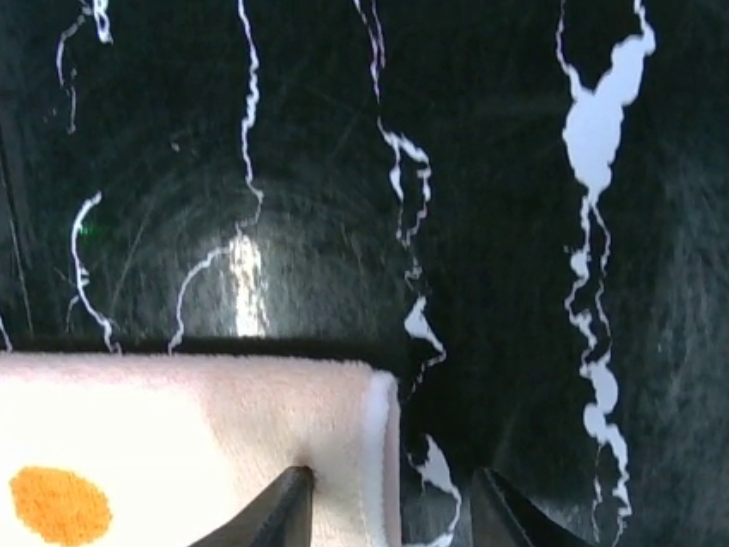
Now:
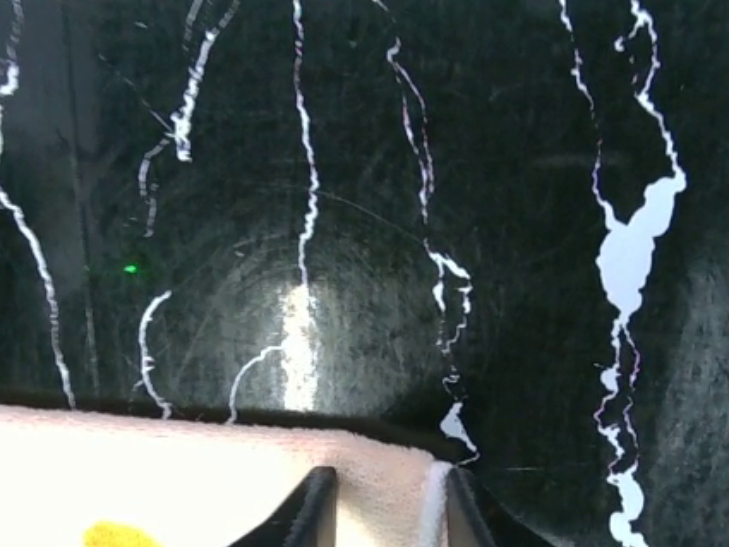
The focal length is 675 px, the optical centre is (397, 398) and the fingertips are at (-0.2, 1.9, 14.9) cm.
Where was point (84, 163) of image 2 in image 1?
out of view
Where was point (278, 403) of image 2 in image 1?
[230, 311]
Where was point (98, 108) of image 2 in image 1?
out of view
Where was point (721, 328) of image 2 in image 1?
[694, 201]
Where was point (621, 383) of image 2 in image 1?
[592, 267]
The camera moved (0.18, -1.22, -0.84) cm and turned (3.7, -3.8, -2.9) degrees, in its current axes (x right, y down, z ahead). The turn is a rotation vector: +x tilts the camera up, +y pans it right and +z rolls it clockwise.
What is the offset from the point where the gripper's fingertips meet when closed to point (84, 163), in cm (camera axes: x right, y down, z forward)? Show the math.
Match in image 1: out of view, so can't triangulate
Depth by eye ≈ 15.5 cm
Right of the camera ≈ -7.3 cm
Down from the camera ≈ -5.5 cm
From the fingertips = (right, down, depth) − fingertips = (-7.3, -5.5, 15.5) − (-0.2, 1.9, 14.9) = (-7.1, -7.4, 0.6) cm
If I closed now, would that point be between the fingertips? no
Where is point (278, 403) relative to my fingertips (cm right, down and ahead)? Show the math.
Match in image 1: (230, 311)
Lens distortion: small
With the camera's turn undone = (230, 311) rotated by (-3.7, 3.8, 2.9) degrees = (281, 349)
Disparity in y = 349 − 403 = -54 px
Pixels from centre = 349 − 398 = -49 px
Depth = (focal length × move down − pixels from centre × move ahead) ÷ disparity = (675 × (-1.22) − (-49) × (-0.84)) ÷ (-54) = (-823.5 − 41.16) ÷ (-54) = -864.66 ÷ (-54) = 16.0 cm
Right of the camera = (x − centre x) × depth ÷ focal length = (278 − 397) × 16.0 ÷ 675 = -2.8 cm
Down from the camera = (y − centre y) × depth ÷ focal length = (403 − 398) × 16.0 ÷ 675 = 0.1 cm
From the fingertips = (right, down, depth) − fingertips = (-2.8, 0.1, 16.0) − (-0.2, 1.9, 14.9) = (-2.6, -1.8, 1.1) cm
If I closed now, would that point be between the fingertips? no
